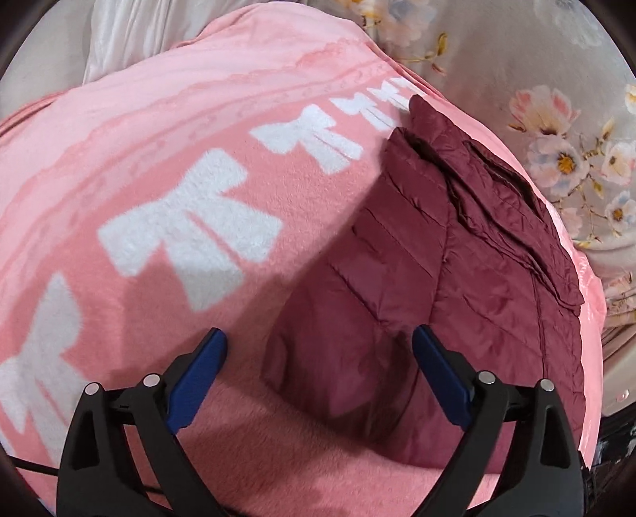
[INFO] farther target (the surface at (240, 448), the surface at (177, 203)): The surface at (177, 203).
[INFO] measured depth of the surface at (149, 178): 131 mm.
[INFO] the surface at (360, 152) camera depth: 231 mm.
[INFO] the surface at (177, 203) to the surface at (149, 178) dist: 35 mm.
